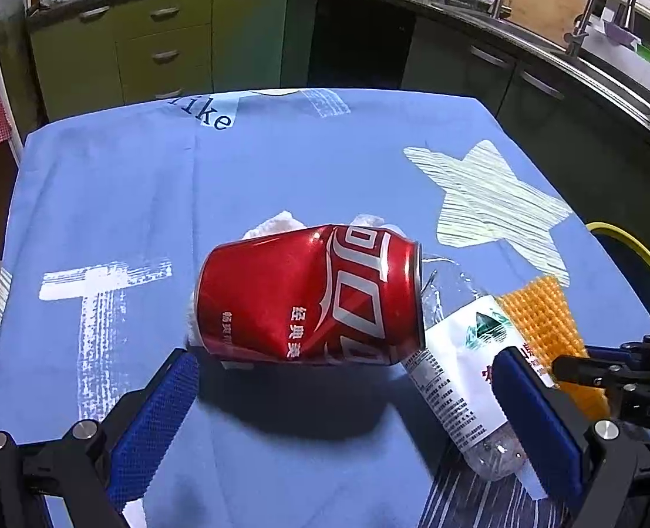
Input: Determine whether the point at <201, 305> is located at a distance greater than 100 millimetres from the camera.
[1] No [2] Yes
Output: [2]
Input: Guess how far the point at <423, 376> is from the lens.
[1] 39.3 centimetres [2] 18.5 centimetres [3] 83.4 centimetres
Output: [2]
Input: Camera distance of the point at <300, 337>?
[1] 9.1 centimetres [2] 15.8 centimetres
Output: [2]
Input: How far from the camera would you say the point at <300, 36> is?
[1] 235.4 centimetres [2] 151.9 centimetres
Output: [2]
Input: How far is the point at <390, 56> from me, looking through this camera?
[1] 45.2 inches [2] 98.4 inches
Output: [1]
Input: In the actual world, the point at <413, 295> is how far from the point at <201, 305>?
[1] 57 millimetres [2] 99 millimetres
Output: [2]
